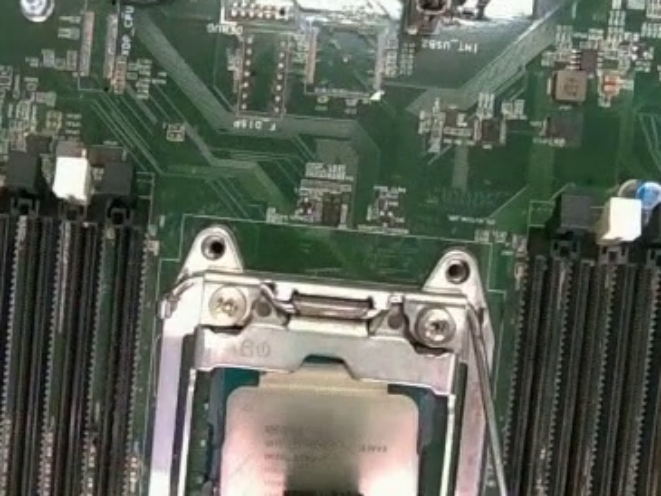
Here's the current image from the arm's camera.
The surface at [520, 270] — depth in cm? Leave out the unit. 16.7
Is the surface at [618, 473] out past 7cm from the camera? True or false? True.
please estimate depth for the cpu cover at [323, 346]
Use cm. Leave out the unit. 15.9
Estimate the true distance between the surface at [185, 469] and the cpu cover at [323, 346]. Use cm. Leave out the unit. 4.3
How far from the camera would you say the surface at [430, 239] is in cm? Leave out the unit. 16.6
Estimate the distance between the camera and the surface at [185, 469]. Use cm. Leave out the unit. 16.3
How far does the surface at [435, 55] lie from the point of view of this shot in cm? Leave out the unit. 16.6
